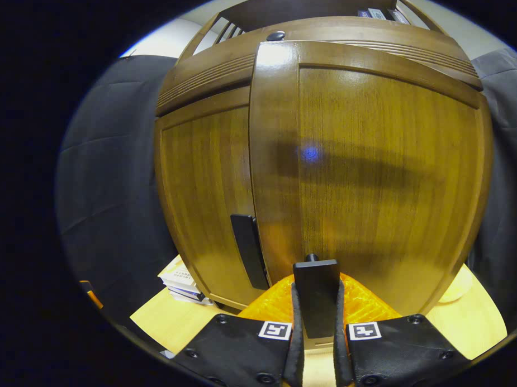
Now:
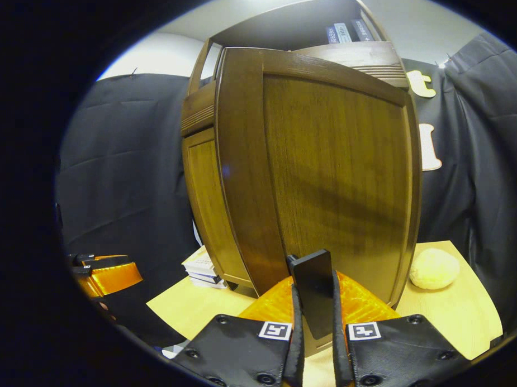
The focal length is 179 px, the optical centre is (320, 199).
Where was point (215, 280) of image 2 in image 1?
[199, 297]
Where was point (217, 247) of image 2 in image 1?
[199, 266]
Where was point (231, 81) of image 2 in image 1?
moved
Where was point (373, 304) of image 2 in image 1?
on the gripper
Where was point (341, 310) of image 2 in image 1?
on the gripper
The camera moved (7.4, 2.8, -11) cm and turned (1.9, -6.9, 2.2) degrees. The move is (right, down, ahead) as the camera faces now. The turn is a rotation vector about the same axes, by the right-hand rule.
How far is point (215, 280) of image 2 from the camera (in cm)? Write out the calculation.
Same point in image 1: (199, 297)
Lens distortion: too large to triangulate
Depth ≈ 49.6 cm
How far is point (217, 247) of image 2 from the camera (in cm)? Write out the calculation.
Same point in image 1: (199, 266)
Lens distortion: too large to triangulate
Depth ≈ 42.3 cm
